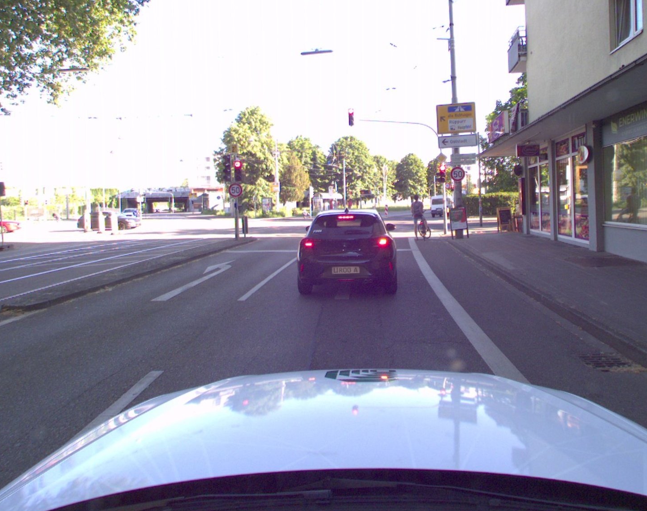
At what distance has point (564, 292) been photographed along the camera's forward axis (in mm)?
6400

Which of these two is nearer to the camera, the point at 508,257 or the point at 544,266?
the point at 544,266

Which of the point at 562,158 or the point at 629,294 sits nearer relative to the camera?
the point at 629,294

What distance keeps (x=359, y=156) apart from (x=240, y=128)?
78.9ft

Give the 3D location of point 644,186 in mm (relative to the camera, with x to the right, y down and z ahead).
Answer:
(7193, -1507, 9079)

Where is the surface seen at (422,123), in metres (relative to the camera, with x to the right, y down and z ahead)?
(4.74, -6.21, 19.80)

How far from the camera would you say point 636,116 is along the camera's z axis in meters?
8.15

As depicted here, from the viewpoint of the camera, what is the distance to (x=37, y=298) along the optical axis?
7.25 m

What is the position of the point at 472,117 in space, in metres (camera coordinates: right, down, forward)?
(5.98, -5.43, 16.45)

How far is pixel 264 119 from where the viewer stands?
5906 centimetres

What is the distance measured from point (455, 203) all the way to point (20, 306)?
35.2 metres

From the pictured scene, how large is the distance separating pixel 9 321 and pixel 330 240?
4.49 metres

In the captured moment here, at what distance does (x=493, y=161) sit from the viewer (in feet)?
127

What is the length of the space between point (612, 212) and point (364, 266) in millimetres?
7036

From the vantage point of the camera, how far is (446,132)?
16758mm

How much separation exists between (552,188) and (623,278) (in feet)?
22.7

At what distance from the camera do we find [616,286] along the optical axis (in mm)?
6424

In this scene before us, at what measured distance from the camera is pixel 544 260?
30.2 ft

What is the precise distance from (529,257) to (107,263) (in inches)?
435

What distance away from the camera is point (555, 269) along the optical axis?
8143 mm

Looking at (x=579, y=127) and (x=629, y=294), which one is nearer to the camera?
(x=629, y=294)

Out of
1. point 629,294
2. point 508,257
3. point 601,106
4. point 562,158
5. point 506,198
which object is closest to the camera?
point 629,294

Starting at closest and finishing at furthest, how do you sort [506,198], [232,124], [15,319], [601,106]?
[15,319]
[601,106]
[506,198]
[232,124]
